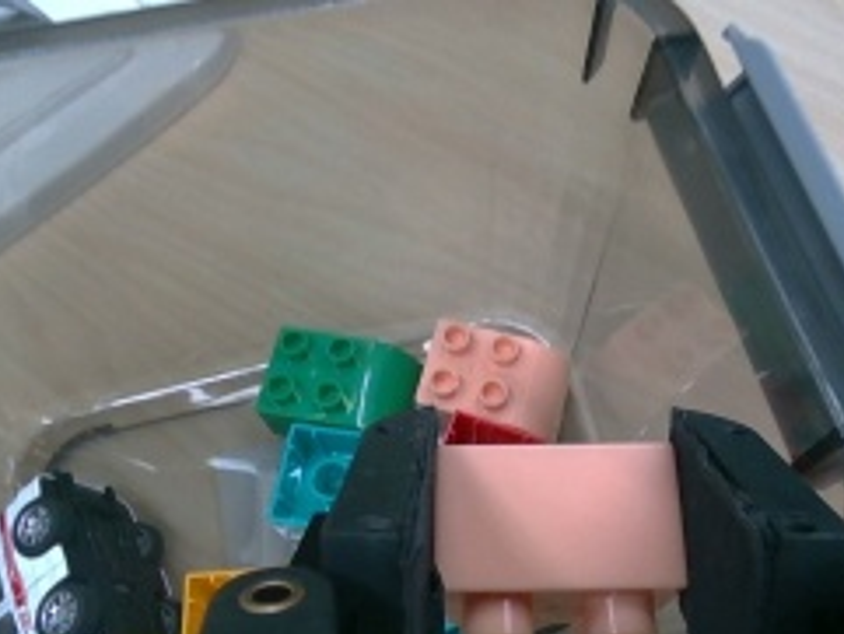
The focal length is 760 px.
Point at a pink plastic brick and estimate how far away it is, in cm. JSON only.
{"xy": [492, 373], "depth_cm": 24.5}
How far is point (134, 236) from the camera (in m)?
0.220
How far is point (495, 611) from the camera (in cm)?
9.2
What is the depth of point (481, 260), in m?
0.259
